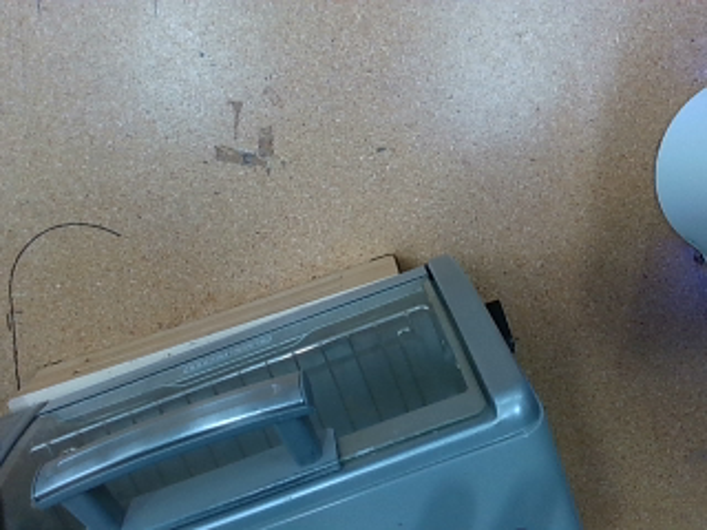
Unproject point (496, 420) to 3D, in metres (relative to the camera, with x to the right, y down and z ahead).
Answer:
(0.061, 0.073, 0.314)

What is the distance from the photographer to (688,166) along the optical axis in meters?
0.50

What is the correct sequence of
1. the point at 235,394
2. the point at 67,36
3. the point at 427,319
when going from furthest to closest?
the point at 67,36, the point at 427,319, the point at 235,394

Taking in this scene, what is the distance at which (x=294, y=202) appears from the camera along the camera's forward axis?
0.53m

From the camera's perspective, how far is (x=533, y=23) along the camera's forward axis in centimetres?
50.6

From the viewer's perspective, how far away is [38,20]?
1.624 feet

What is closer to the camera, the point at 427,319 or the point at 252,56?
the point at 427,319

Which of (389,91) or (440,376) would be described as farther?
(389,91)

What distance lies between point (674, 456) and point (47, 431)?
1.654ft

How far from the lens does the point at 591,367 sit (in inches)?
22.48

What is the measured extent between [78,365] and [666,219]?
47.5 centimetres

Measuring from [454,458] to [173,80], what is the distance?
350 millimetres

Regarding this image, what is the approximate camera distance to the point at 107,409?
0.46m

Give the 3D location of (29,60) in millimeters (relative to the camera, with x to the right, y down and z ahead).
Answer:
(-247, -150, 501)

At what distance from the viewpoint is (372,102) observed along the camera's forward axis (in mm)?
515

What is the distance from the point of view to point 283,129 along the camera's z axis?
1.699ft

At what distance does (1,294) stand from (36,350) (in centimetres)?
5.2

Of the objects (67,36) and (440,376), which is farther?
(67,36)

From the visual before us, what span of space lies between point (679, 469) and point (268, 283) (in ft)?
1.29

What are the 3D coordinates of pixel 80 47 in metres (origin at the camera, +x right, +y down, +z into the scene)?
(-0.209, -0.159, 0.500)

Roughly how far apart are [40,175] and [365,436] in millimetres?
347

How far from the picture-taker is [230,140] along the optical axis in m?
0.52

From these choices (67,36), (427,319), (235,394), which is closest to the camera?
(235,394)
